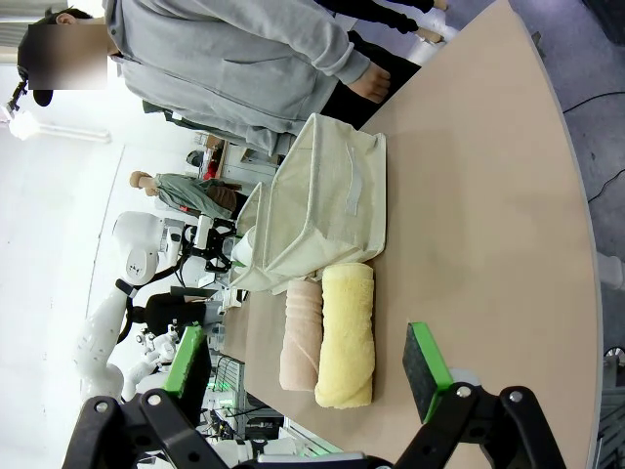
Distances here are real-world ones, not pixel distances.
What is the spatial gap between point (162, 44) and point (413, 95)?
1.577ft

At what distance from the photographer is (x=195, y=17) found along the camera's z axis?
0.539 meters

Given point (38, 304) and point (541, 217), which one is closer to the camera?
point (541, 217)

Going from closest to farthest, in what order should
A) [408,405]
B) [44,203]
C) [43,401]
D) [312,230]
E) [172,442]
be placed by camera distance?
1. [172,442]
2. [408,405]
3. [312,230]
4. [43,401]
5. [44,203]

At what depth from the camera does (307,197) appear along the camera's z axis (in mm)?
788

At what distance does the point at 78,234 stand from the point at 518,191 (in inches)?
210.07

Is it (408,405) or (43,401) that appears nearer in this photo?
(408,405)

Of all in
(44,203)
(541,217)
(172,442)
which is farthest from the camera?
(44,203)

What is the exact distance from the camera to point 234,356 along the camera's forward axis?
2419 mm

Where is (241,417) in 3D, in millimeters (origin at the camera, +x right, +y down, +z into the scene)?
(-453, 1114, 2029)

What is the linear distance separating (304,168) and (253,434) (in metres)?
2.032

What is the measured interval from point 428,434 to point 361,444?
47.7 cm

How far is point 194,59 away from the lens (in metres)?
0.604

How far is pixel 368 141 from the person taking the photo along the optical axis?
0.591 meters

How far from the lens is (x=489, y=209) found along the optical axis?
1.150ft

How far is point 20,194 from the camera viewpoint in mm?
3994

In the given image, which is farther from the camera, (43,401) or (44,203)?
(44,203)

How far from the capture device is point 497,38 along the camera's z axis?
356 millimetres

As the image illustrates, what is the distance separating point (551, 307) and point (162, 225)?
0.786m

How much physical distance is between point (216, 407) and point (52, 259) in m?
3.548

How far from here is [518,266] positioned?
0.304 m

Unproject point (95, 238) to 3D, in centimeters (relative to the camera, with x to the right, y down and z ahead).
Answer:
(-309.4, -3.4, 439.4)

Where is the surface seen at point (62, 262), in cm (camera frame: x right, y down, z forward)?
(-346.1, 29.1, 406.0)
